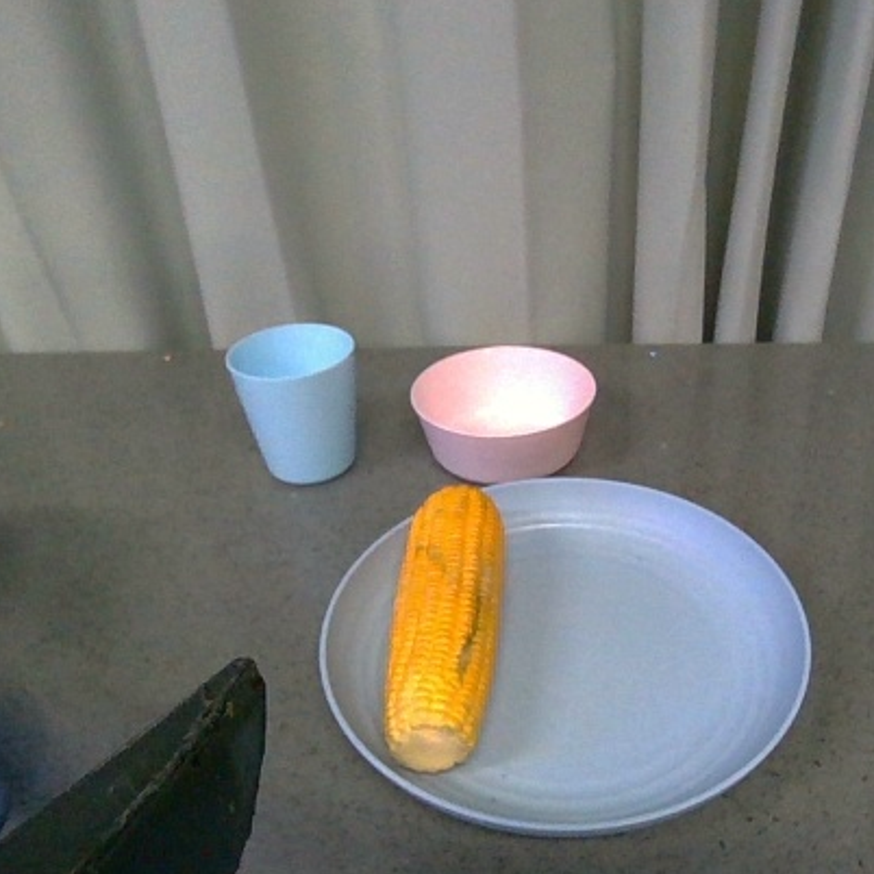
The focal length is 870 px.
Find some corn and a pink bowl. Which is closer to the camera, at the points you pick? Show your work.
Corn: at (444, 638), depth ≈ 36.7 cm
Pink bowl: at (501, 409), depth ≈ 60.2 cm
Comparison: 36.7 < 60.2
Answer: corn
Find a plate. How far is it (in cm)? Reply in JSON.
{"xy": [651, 670], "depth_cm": 40.5}
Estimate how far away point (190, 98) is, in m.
0.59
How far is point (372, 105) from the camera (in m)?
0.63
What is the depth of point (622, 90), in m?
0.63
